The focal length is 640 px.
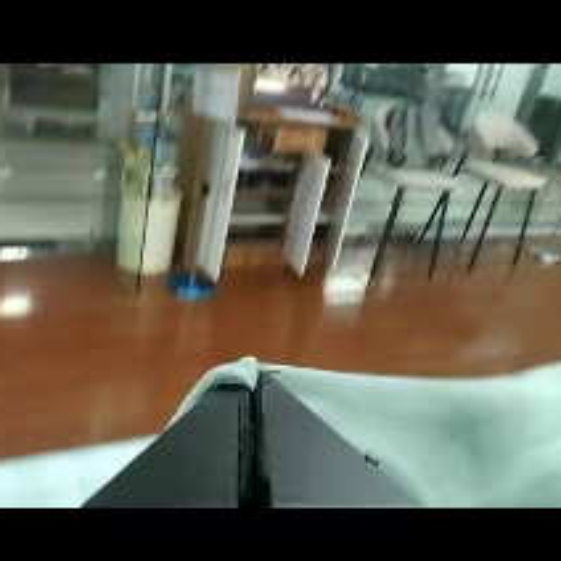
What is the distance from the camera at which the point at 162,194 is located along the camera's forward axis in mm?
2795

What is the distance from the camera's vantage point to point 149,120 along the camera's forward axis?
2716mm

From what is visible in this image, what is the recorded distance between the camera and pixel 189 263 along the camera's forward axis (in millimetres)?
2982

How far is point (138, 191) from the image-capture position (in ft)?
9.10
